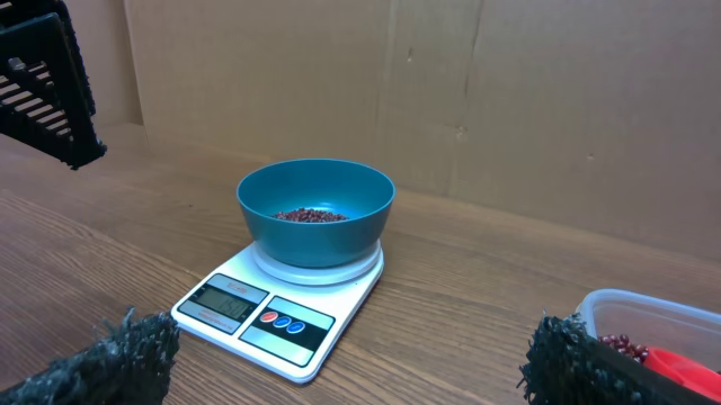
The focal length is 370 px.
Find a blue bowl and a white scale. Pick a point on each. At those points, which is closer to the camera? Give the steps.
Blue bowl: pixel (339, 186), depth ≈ 46.7 cm
White scale: pixel (268, 308), depth ≈ 33.8 cm
Comparison: 33.8 < 46.7
Closer to the camera: white scale
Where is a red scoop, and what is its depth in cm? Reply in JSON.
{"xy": [677, 367], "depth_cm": 26.4}
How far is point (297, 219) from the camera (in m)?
0.404
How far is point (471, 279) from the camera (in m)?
0.427
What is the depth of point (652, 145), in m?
0.486
